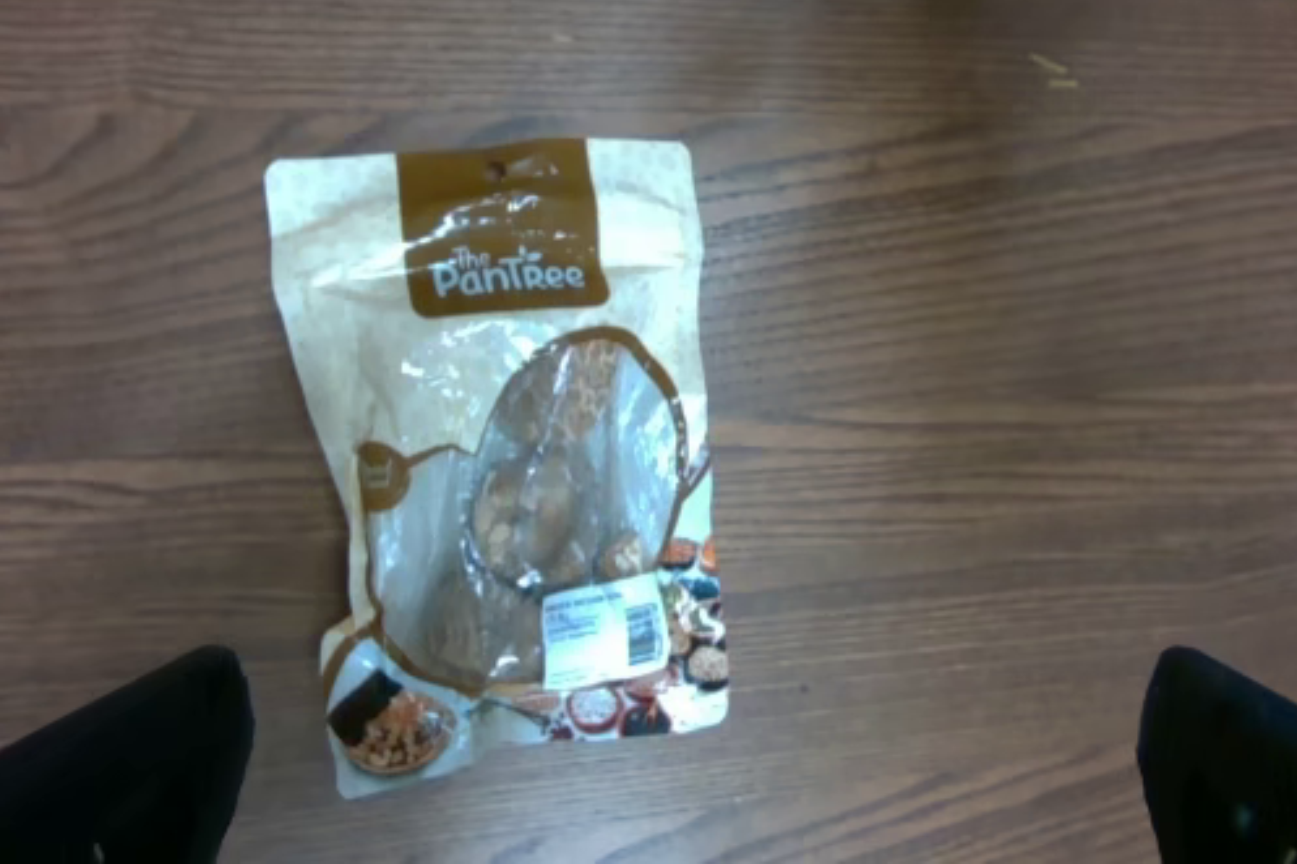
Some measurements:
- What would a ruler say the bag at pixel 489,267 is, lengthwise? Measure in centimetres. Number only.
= 21.4
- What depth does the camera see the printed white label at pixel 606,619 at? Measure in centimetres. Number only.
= 31.3
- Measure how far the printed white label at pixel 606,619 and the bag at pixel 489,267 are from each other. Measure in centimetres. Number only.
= 13.4
